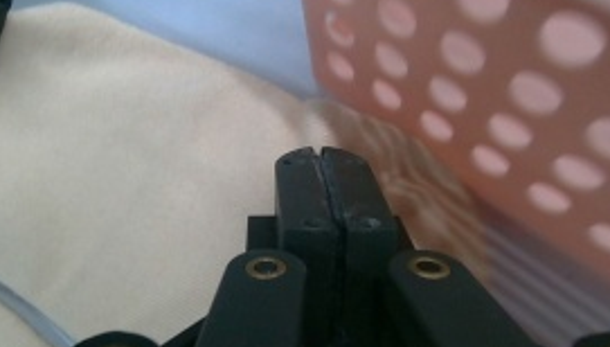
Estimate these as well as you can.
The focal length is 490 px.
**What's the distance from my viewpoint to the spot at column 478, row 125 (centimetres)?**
It's about 11.0 cm away.

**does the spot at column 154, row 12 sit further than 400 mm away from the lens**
no

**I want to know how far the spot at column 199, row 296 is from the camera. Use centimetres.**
Close to 11.2 cm.

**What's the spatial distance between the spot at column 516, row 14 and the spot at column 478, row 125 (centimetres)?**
Approximately 3.5 cm.

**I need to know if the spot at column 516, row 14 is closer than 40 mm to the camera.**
no

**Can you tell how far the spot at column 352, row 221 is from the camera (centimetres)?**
About 7.9 cm from the camera.

